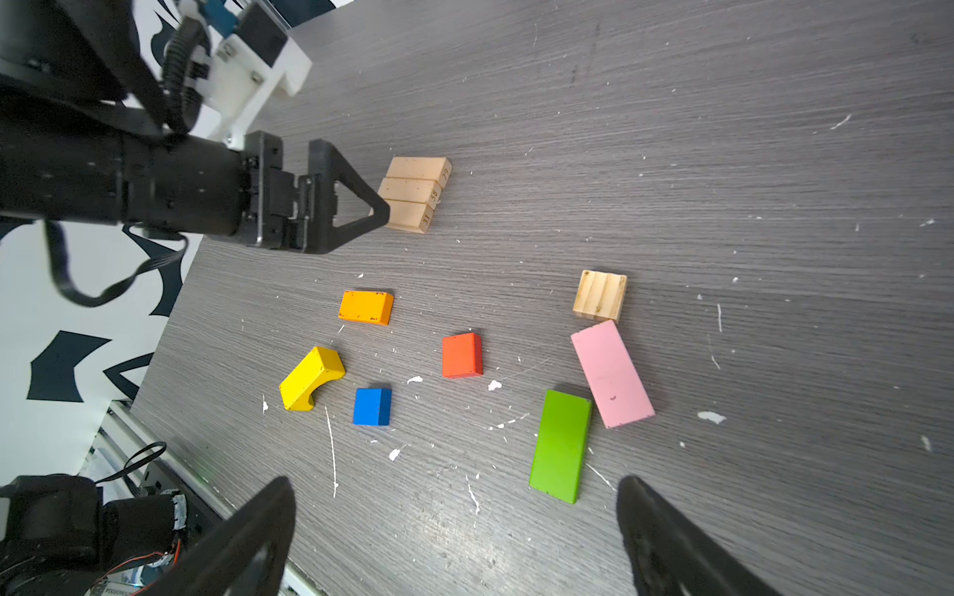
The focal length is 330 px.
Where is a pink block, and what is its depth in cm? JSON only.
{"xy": [614, 381], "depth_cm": 21.0}
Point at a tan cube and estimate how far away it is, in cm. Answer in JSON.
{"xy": [601, 292], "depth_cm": 22.9}
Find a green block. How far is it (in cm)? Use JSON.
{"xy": [564, 420], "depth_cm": 21.7}
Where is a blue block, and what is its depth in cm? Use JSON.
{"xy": [372, 400], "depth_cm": 29.2}
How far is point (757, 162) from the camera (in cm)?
22.0
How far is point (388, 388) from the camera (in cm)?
30.6
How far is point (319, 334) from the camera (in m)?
0.370
